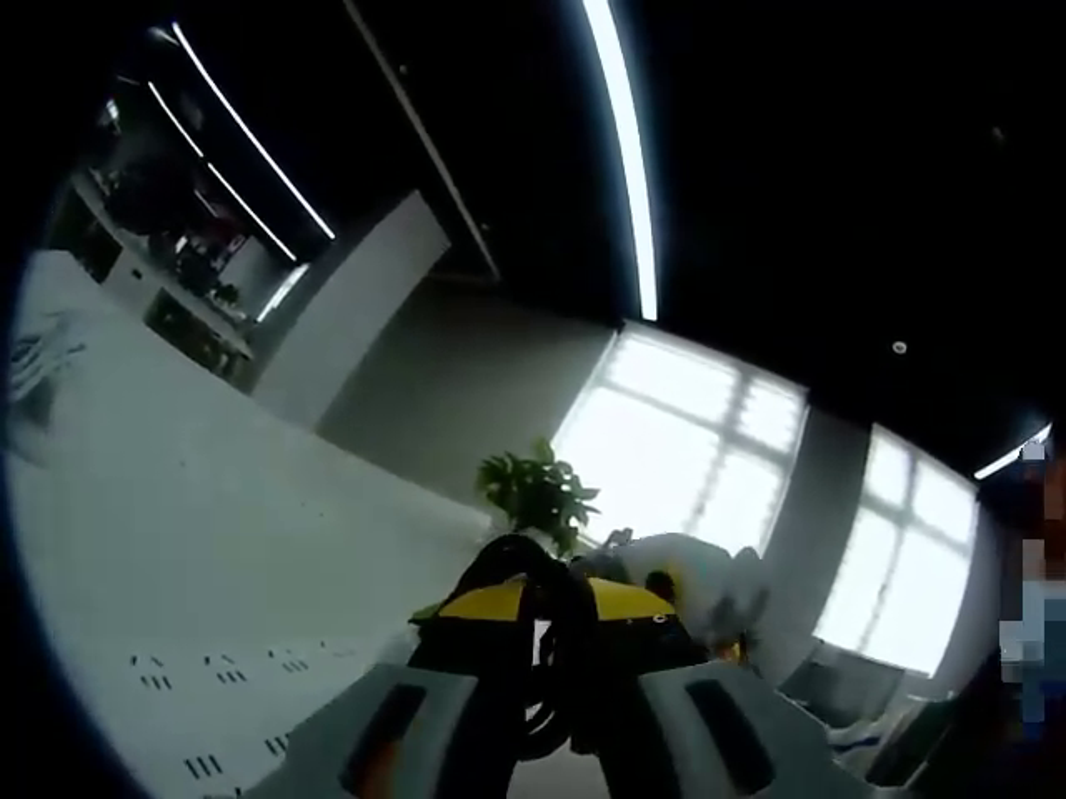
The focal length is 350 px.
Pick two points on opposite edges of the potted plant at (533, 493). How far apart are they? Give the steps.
Actual span ≈ 34.4 cm
Opposite edges: (495, 456), (577, 535)
Span in pixels = sqrt((577 - 495)^2 + (535 - 456)^2) = 114 px
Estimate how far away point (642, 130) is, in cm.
119.8
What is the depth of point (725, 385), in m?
2.550
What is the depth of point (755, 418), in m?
2.394
